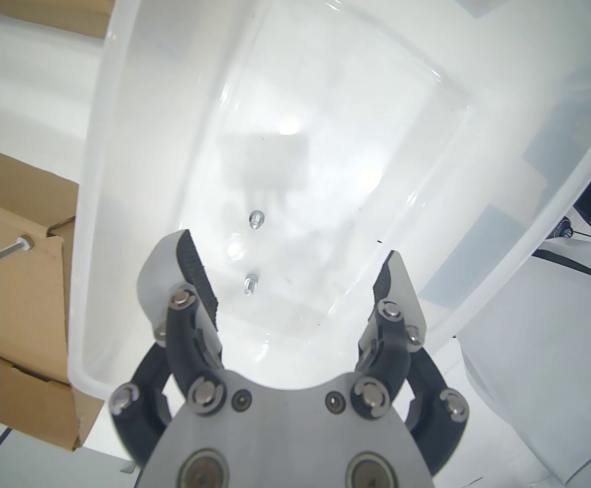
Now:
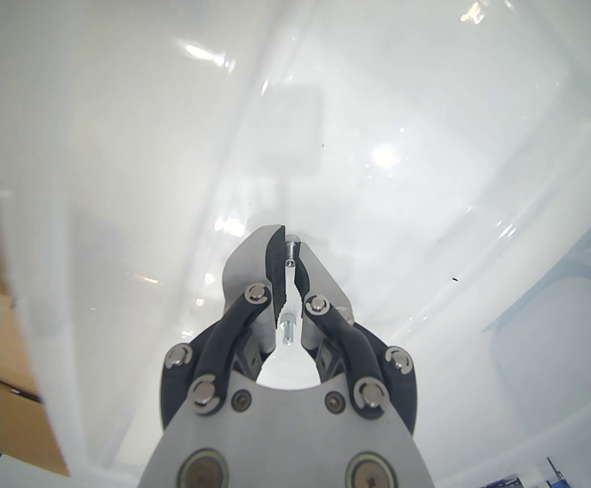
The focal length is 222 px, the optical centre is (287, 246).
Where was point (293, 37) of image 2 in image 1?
[237, 71]
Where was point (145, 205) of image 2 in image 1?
[142, 185]
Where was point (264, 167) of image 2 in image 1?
[224, 155]
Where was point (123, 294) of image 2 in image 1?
[121, 259]
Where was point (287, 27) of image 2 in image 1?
[233, 65]
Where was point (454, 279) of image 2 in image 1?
[378, 241]
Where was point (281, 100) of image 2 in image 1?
[232, 110]
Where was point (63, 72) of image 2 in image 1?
[90, 93]
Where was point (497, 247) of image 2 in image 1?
[408, 214]
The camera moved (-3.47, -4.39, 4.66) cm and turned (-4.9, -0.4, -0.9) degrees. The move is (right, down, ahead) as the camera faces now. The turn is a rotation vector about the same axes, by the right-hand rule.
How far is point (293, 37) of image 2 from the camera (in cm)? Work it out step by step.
In image 1: (237, 71)
Lens distortion: too large to triangulate
Estimated depth ≈ 9.1 cm
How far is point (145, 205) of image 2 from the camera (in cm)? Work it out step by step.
In image 1: (142, 185)
Lens distortion: small
Corrected for the turn = (142, 185) rotated by (4.9, 0.4, 0.9) degrees = (141, 162)
Disparity in y = 162 − 205 = -43 px
Pixels from centre = 162 − 246 = -84 px
Depth = (focal length × move down − pixels from centre × move ahead) ÷ disparity = (222 × (-4.39) − (-84) × 4.66) ÷ (-43) = (-974.58 − (-391.44)) ÷ (-43) = -583.14 ÷ (-43) = 13.6 cm
